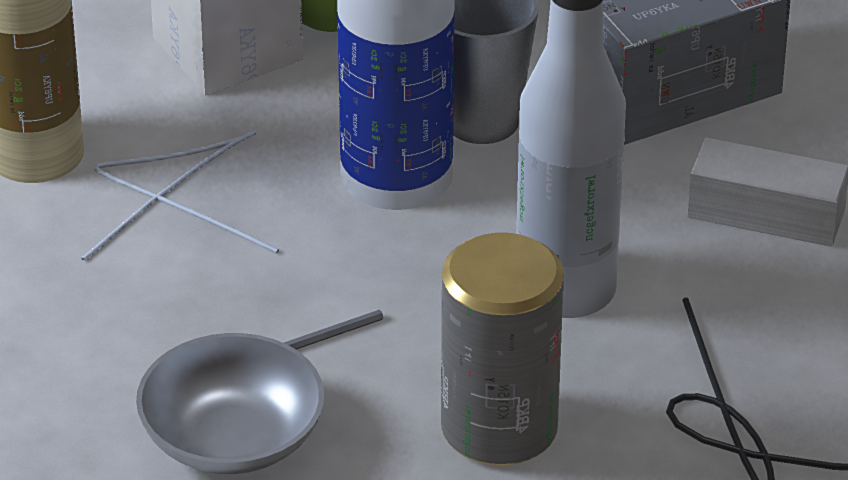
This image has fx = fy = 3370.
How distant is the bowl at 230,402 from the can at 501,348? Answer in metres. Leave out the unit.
0.18
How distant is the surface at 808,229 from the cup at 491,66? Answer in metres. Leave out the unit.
0.22
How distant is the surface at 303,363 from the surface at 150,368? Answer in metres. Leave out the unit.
0.09
